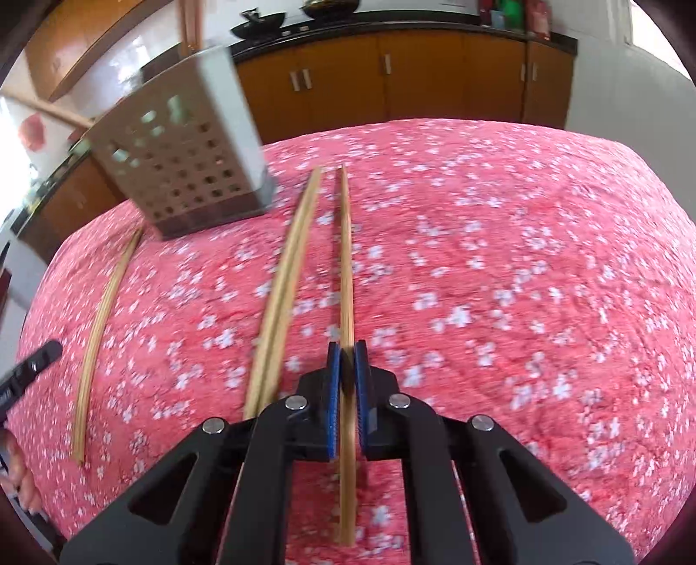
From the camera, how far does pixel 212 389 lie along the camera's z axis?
0.423 ft

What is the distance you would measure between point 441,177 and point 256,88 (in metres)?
1.278

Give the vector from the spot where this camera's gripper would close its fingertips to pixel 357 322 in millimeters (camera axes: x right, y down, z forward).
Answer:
(4, -15, 12)

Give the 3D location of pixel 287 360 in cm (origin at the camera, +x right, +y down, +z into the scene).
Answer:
(-3.1, 4.1, 13.4)

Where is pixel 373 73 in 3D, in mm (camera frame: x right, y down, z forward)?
(122, -986, 983)

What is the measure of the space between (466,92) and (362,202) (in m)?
1.375

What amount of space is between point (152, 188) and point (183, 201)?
0.033 m

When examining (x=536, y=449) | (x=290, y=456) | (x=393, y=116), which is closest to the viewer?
(x=290, y=456)

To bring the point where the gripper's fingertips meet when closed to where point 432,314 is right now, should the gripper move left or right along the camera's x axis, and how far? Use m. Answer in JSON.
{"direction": "right", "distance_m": 0.044}

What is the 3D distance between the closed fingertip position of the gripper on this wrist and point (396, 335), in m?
0.026

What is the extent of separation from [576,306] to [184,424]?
0.787 feet

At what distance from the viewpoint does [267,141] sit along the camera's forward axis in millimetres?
1259

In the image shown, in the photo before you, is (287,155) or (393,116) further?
(393,116)

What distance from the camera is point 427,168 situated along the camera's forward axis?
21.5 cm

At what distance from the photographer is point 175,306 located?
0.551ft

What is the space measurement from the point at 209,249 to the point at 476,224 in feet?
0.673

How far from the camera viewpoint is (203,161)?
0.543 ft

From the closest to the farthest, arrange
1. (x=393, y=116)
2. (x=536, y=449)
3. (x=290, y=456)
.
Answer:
(x=290, y=456)
(x=536, y=449)
(x=393, y=116)

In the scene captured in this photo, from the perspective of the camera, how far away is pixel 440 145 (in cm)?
24.0

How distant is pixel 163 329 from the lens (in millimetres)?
158

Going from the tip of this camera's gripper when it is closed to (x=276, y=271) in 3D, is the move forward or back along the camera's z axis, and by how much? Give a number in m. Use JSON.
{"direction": "forward", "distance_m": 0.040}

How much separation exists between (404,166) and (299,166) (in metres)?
0.104

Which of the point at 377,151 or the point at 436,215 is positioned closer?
the point at 436,215

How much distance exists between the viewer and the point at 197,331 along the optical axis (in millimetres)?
153

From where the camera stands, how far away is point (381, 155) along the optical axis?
0.238m

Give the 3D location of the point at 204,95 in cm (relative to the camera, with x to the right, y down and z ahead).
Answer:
(-9.1, -11.9, 12.2)
